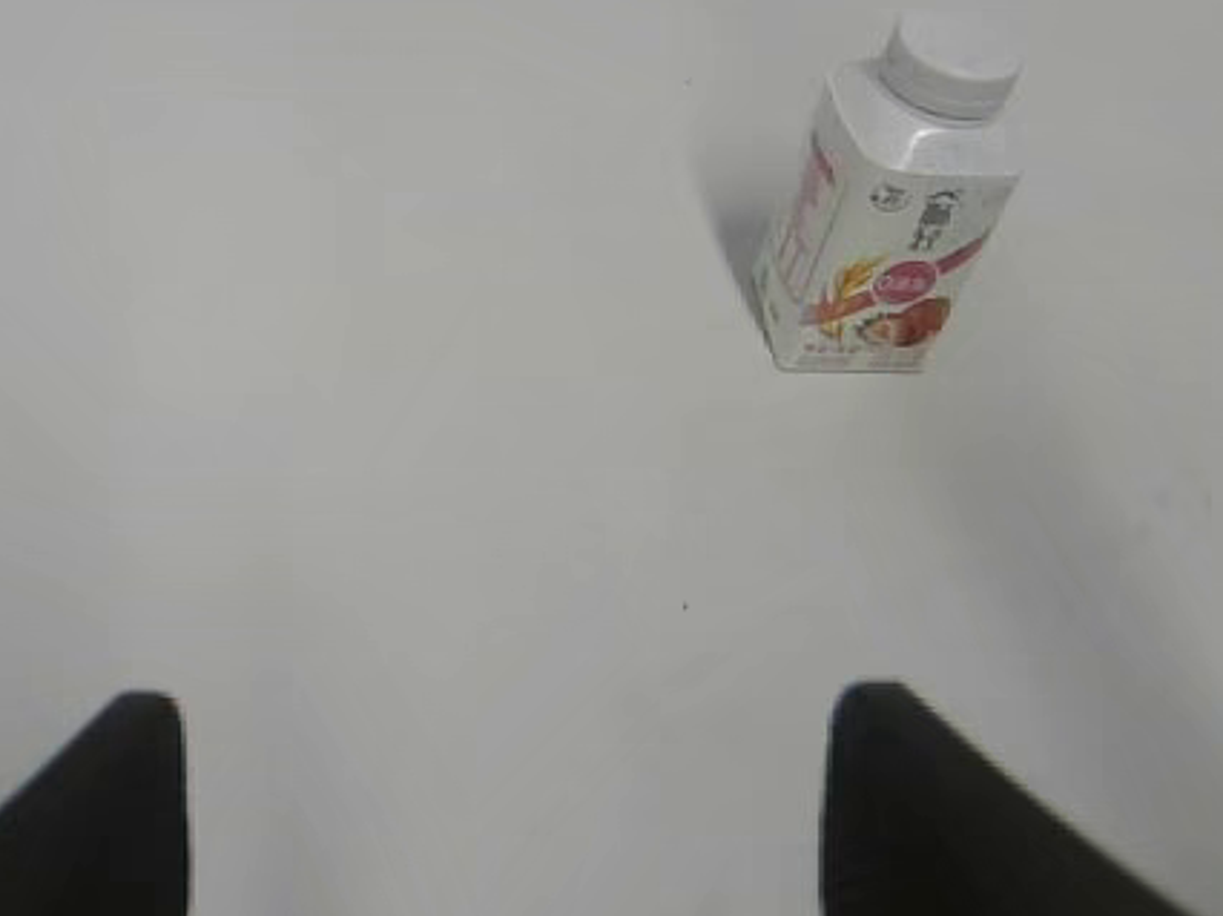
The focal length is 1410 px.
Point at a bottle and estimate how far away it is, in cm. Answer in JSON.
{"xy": [908, 170], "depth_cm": 41.3}
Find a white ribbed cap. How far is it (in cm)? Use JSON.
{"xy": [951, 64], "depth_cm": 40.5}
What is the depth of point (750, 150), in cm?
56.4
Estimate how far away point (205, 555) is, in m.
0.414
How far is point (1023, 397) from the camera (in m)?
0.481
